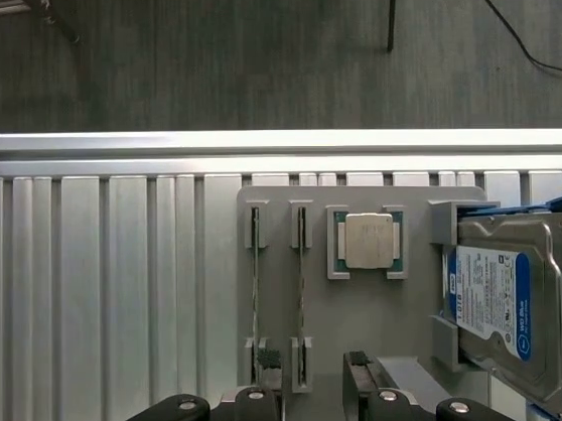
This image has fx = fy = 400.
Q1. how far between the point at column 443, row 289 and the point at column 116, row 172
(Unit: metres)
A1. It comes to 0.286 m.

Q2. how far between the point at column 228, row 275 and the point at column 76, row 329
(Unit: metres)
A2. It comes to 0.134 m.

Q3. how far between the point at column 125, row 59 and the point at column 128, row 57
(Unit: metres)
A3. It comes to 0.011 m.

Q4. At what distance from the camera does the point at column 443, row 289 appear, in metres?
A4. About 0.314 m.

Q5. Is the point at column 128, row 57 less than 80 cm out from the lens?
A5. no

